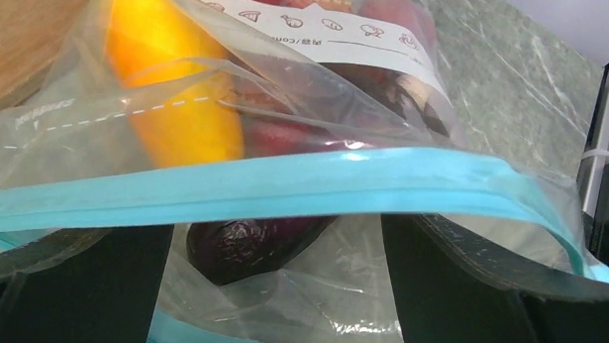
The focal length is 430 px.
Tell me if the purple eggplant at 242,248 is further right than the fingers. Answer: Nope
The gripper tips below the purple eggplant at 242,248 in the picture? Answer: Nope
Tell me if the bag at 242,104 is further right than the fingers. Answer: Nope
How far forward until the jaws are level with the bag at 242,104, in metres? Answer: 0.02
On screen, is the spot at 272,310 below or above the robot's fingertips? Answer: Below
